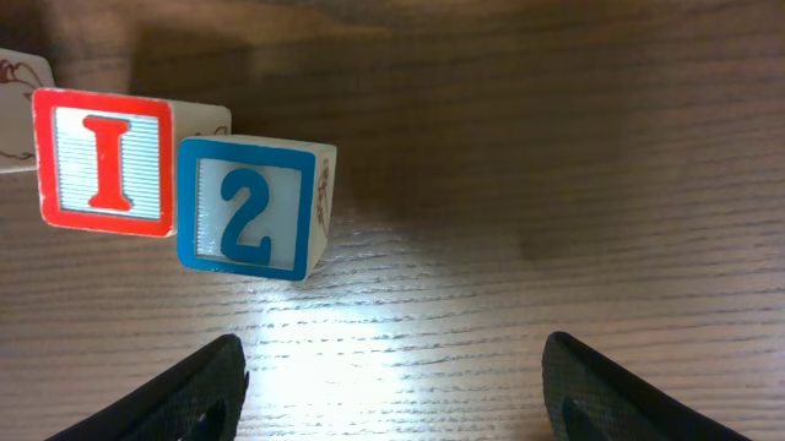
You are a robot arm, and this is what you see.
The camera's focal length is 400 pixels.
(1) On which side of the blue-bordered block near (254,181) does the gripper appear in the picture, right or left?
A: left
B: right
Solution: B: right
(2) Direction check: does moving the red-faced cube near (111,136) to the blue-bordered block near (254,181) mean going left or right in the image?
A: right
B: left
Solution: A: right
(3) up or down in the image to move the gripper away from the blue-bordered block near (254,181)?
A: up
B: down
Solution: B: down
